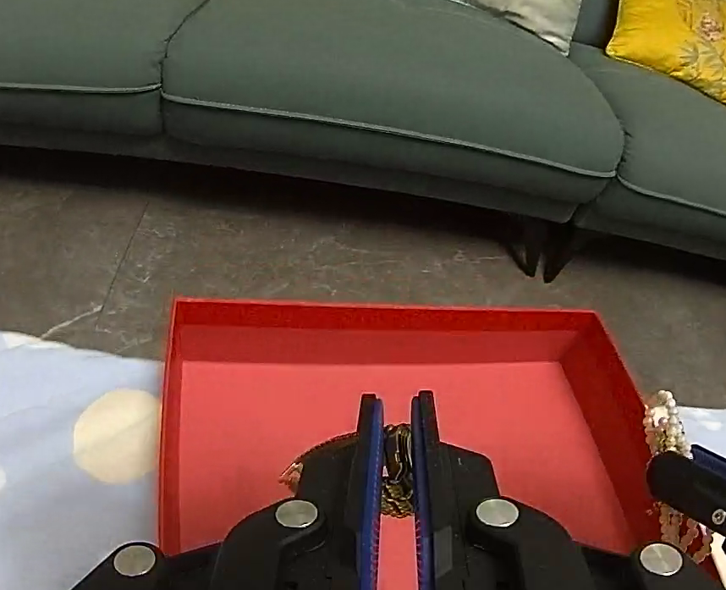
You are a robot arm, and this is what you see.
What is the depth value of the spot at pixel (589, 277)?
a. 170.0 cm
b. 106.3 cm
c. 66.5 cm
b
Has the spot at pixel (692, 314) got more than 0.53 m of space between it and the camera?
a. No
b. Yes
b
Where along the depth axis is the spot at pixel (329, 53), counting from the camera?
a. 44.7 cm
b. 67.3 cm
b
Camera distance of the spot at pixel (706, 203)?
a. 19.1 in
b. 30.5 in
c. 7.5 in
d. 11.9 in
b
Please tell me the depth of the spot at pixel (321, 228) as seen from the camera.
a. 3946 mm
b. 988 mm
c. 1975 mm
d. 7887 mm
b
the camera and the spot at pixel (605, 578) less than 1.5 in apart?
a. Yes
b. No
b
